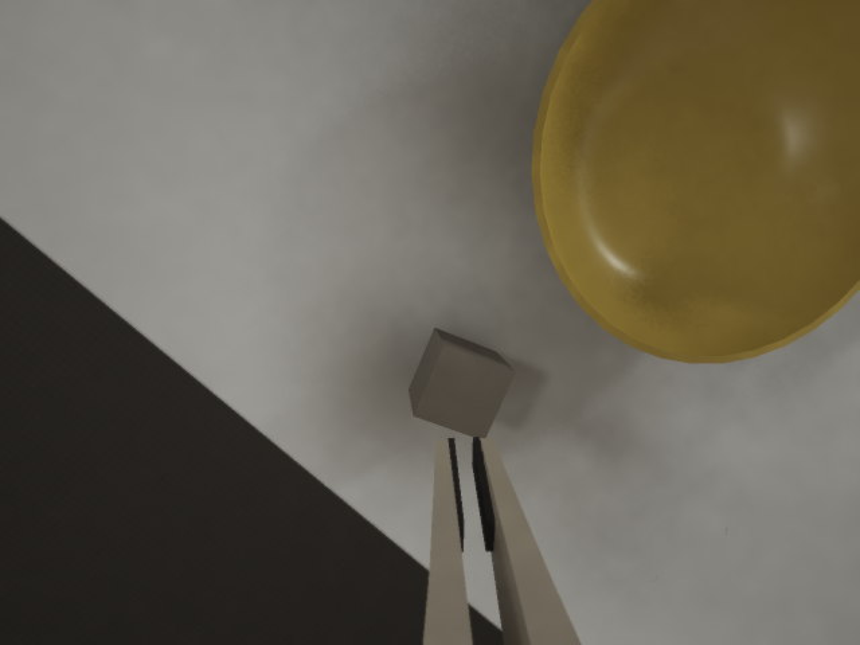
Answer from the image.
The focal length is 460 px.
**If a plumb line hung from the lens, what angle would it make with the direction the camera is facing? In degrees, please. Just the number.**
13

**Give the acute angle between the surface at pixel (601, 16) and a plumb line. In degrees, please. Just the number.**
28

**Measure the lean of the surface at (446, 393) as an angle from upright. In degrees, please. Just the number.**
90

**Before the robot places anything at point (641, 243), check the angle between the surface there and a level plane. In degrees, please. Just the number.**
0

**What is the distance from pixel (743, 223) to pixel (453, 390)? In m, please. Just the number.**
0.15

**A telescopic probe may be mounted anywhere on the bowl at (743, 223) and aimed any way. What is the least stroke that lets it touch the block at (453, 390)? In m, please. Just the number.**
0.03

